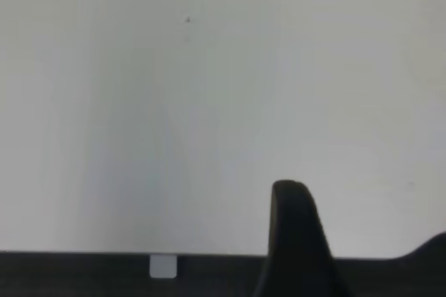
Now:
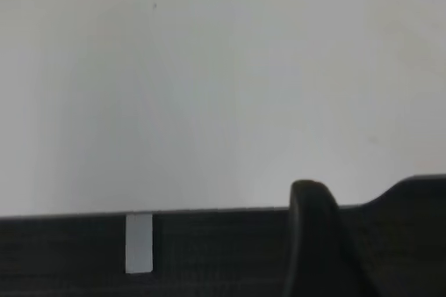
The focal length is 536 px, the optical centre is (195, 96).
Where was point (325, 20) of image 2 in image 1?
[362, 60]
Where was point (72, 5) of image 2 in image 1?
[106, 36]
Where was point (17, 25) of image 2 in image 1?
[51, 54]
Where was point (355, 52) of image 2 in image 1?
[393, 94]
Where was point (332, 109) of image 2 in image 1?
[367, 154]
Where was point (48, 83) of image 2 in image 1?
[80, 116]
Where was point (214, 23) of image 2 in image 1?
[248, 59]
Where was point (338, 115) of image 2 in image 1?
[373, 161]
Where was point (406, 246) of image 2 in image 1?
[434, 267]
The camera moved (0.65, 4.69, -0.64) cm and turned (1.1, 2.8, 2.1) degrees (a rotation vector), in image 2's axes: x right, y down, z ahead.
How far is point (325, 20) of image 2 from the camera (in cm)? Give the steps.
In image 1: (362, 60)
Lens distortion: small
With the camera's turn undone = (362, 60) rotated by (-1.1, -2.8, -2.1) degrees = (332, 65)
Shift in y = 65 - 20 = 45 px
Pixels from centre = 65 - 96 = -31 px
Depth = (focal length * move down - pixels from centre * move ahead) / shift = (536 * 4.69 - (-31) * (-0.64)) / 45 = (2513.84 - 19.84) / 45 = 2494 / 45 = 55.4 cm
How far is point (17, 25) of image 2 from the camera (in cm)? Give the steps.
In image 1: (51, 54)
Lens distortion: small
With the camera's turn undone = (51, 54) rotated by (-1.1, -2.8, -2.1) degrees = (21, 70)
Shift in y = 70 - 25 = 45 px
Pixels from centre = 70 - 96 = -26 px
Depth = (focal length * move down - pixels from centre * move ahead) / shift = (536 * 4.69 - (-26) * (-0.64)) / 45 = (2513.84 - 16.64) / 45 = 2497.2 / 45 = 55.5 cm
